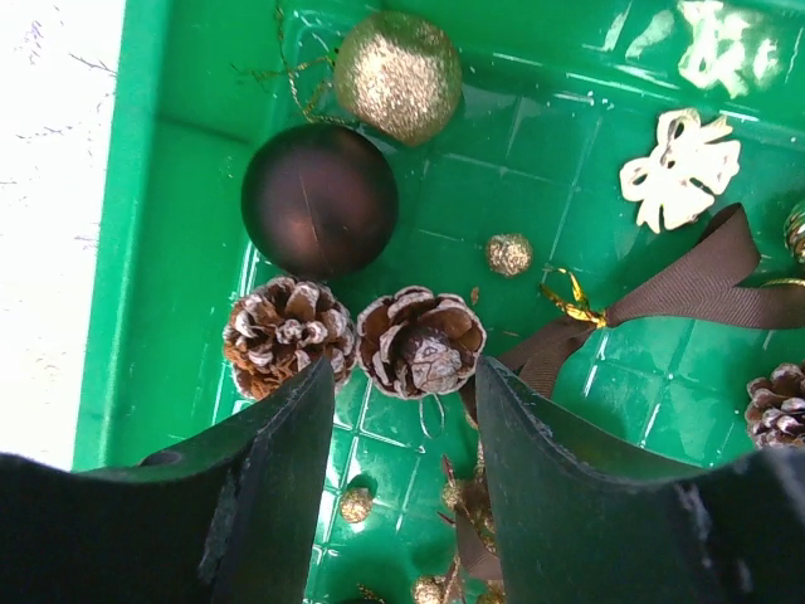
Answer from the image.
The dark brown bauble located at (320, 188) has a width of 4.5cm.
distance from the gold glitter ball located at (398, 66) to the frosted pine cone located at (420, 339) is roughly 7.7cm
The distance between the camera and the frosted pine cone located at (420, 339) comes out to 15.2cm.
